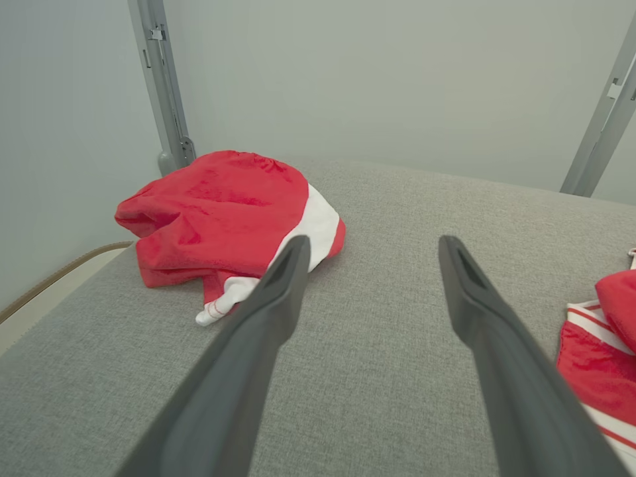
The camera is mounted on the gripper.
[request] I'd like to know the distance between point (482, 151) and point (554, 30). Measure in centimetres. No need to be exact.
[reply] 26 cm
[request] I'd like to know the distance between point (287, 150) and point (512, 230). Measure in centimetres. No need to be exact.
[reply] 63 cm
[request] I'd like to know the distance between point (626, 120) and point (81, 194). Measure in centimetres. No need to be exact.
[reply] 105 cm
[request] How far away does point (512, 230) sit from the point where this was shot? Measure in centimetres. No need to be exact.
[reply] 32 cm
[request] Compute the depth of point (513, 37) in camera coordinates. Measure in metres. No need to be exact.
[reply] 0.55 m
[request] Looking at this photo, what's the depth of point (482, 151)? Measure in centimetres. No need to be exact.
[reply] 69 cm
